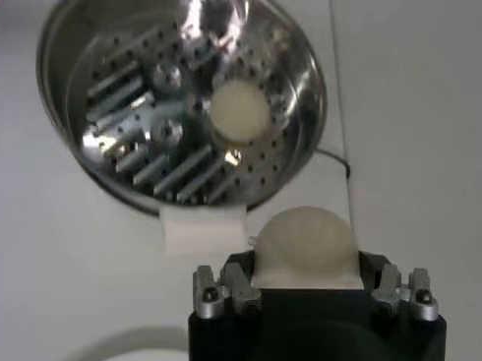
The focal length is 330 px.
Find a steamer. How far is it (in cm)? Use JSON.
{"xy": [60, 110], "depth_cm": 32.6}
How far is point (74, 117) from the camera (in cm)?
34.8
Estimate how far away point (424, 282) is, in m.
0.165
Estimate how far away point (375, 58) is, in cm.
71.1
